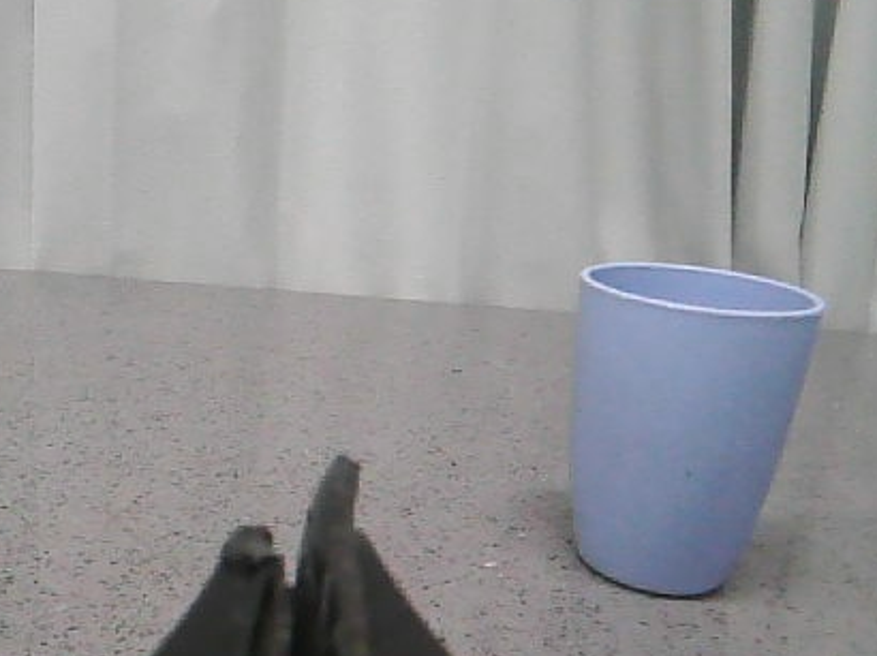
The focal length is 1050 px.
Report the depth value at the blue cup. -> 33.2 centimetres
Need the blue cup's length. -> 12.1 centimetres
